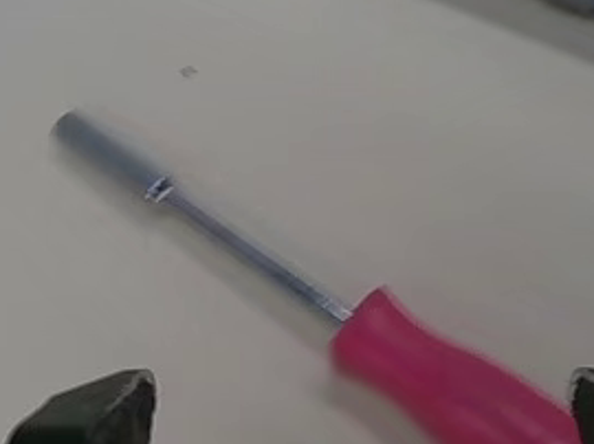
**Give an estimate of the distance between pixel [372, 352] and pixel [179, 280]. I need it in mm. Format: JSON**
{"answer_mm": 51}

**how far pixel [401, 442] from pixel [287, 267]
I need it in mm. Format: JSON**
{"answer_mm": 48}

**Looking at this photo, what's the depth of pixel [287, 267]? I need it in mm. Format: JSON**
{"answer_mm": 197}

